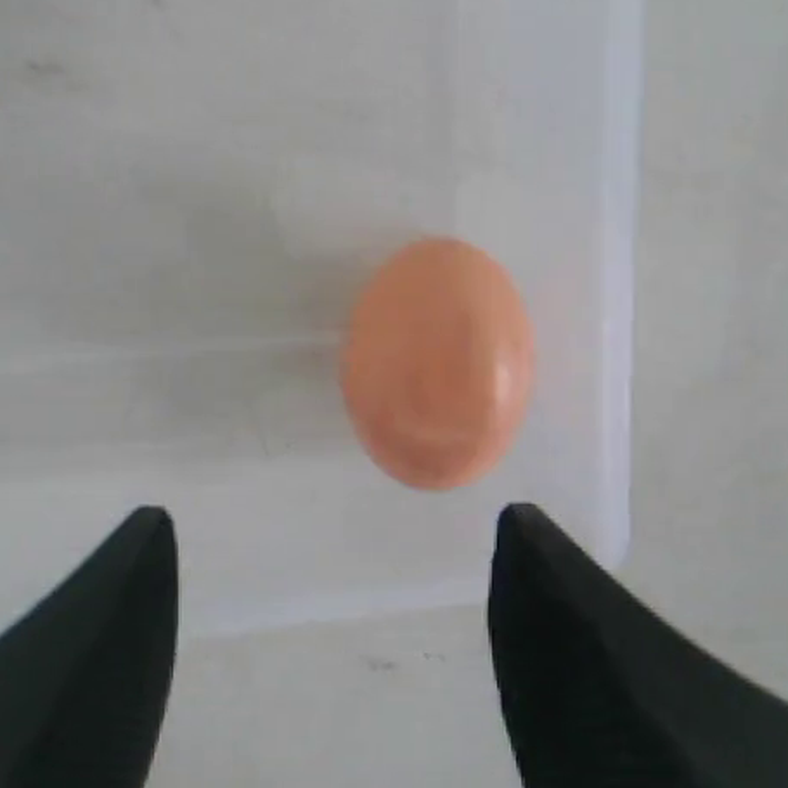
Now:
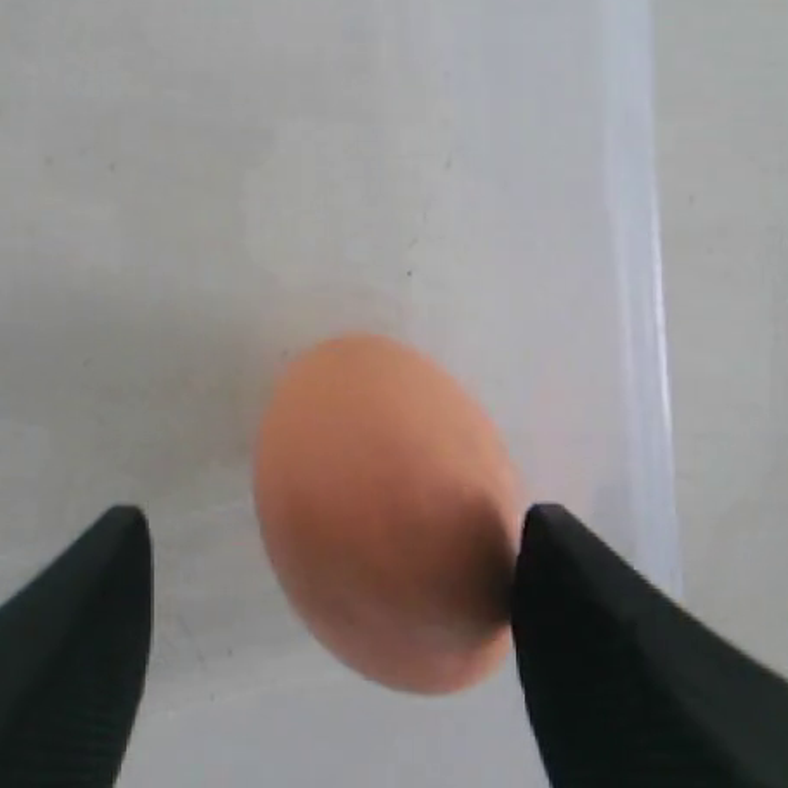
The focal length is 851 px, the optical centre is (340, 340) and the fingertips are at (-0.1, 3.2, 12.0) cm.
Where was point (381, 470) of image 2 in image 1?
[446, 334]
